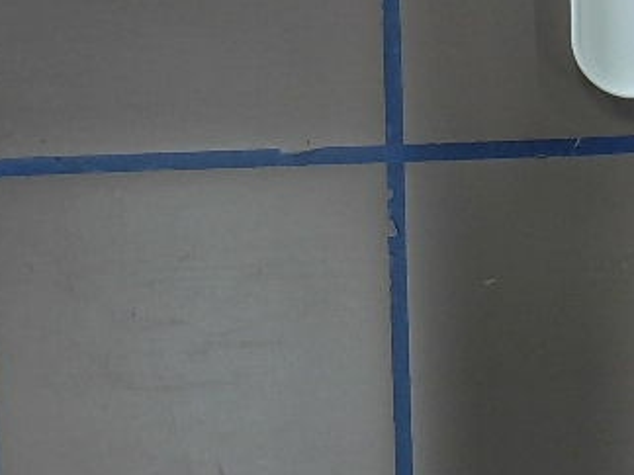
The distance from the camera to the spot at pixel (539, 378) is 0.513 metres.
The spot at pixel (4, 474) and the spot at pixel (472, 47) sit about 0.369 metres from each other.
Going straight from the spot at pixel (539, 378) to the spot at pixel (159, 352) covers 0.219 metres.
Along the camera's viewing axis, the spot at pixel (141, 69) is 0.515 metres out.
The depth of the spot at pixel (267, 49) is 0.507 metres.
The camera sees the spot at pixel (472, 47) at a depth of 0.496 metres.
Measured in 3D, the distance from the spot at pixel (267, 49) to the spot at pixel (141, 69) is 0.072 metres.
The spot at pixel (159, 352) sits 0.534 metres from the camera.
